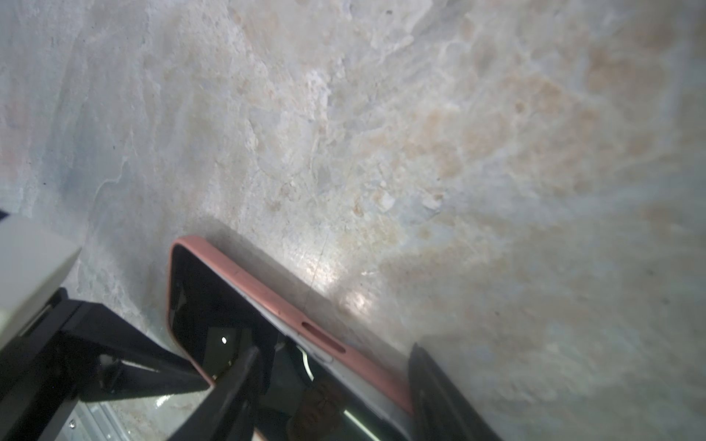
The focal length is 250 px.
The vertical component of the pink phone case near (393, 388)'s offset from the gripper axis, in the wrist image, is 0.8cm down.
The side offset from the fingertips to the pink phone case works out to 2.3cm right.
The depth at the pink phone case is 9.4cm.
